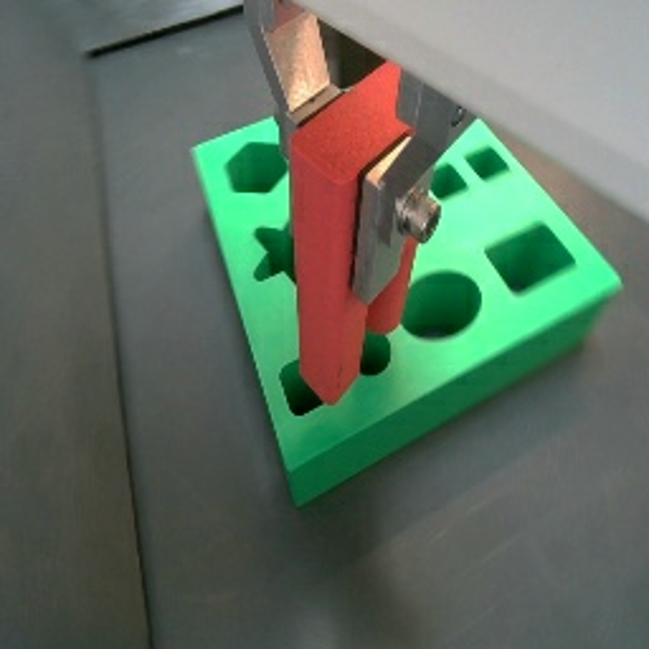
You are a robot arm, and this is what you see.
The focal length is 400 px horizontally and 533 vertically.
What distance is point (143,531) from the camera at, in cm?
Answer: around 25 cm
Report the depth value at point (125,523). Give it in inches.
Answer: around 9 in
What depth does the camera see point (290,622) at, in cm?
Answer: around 22 cm
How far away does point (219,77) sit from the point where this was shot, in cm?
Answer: around 48 cm
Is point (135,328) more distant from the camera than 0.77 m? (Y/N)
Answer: N
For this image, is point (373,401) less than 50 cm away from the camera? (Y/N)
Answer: Y
